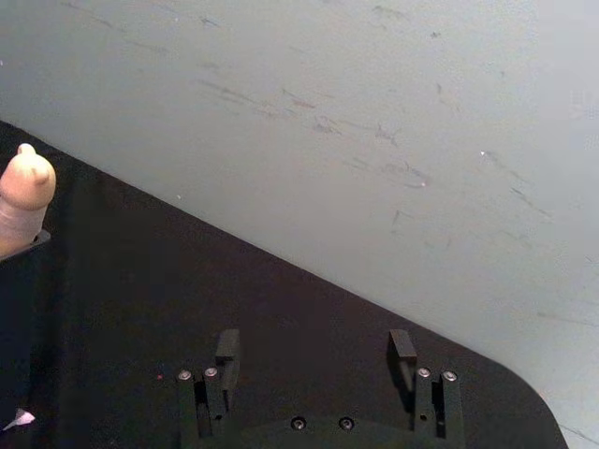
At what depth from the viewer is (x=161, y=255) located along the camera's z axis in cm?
38.3

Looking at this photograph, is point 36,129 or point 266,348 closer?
point 266,348

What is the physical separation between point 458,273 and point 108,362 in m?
0.353

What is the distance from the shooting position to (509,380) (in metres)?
0.407

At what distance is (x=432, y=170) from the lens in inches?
14.85

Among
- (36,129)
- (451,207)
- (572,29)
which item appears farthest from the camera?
(36,129)

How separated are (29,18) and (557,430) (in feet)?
2.458

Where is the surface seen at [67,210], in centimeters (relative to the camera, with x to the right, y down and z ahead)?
(-24.4, -1.6, 38.8)

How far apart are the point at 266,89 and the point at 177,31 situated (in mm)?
117

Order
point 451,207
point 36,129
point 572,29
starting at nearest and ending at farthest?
point 572,29
point 451,207
point 36,129

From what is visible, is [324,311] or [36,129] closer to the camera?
[324,311]

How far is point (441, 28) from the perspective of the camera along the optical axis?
330mm

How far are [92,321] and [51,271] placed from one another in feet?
0.215

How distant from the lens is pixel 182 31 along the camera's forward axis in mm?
397

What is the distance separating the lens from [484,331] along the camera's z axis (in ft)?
1.398

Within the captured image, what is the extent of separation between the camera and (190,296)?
35.4 cm

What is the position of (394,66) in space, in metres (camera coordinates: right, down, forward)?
(0.093, -0.152, 0.352)

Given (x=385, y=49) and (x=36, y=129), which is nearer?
(x=385, y=49)

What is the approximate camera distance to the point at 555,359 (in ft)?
1.361

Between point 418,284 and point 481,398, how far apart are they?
130 mm

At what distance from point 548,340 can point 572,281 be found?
0.252 ft

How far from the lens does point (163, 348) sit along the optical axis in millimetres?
305

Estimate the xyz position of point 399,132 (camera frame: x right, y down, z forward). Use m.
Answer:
(0.103, -0.094, 0.373)
